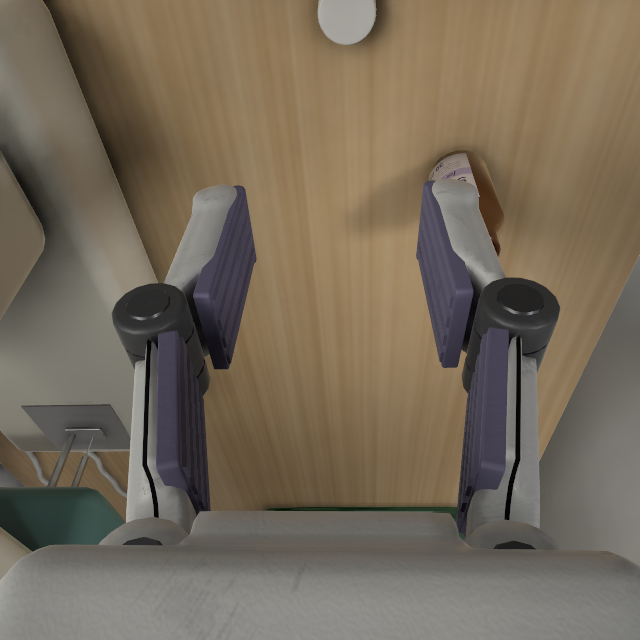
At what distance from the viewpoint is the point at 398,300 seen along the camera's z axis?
398 millimetres

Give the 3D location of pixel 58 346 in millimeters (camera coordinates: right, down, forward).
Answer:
(-174, 18, 347)

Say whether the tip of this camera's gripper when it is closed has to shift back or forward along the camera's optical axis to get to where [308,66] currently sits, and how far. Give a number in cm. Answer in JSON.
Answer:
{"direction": "forward", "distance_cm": 13.9}

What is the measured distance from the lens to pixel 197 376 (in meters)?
0.114

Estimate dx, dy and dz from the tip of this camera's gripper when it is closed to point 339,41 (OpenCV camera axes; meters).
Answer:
(0.006, -0.116, 0.117)

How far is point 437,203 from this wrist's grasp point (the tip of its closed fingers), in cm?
2.8

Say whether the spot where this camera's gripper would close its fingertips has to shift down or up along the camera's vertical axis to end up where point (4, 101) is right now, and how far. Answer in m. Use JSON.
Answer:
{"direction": "up", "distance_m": 0.077}

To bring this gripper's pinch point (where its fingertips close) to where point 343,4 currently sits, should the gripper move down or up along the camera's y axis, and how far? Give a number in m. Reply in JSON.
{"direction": "up", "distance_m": 0.127}

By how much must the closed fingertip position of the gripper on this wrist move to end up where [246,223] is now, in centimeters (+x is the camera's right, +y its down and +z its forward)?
(-2.3, -0.8, 0.3)

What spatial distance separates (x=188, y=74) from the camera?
10.98 inches

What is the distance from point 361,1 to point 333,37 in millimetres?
20

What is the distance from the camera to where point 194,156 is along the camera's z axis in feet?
1.031

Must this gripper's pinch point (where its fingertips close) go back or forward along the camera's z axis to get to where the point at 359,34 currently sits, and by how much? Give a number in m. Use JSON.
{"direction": "forward", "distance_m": 0.114}

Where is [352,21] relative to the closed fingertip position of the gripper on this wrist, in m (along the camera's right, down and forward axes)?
(0.012, -0.122, 0.110)

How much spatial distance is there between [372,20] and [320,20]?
2.4 cm

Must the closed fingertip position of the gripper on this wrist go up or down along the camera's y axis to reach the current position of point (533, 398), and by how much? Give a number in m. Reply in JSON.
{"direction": "down", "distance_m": 0.032}

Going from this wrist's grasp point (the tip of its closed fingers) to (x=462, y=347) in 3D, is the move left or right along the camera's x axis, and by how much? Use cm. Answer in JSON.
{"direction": "right", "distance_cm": 3.0}

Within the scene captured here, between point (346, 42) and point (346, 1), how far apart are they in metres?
0.018

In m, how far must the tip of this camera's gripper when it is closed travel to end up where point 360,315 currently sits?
0.278

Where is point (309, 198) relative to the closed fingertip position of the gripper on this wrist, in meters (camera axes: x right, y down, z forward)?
(-0.010, -0.060, 0.198)
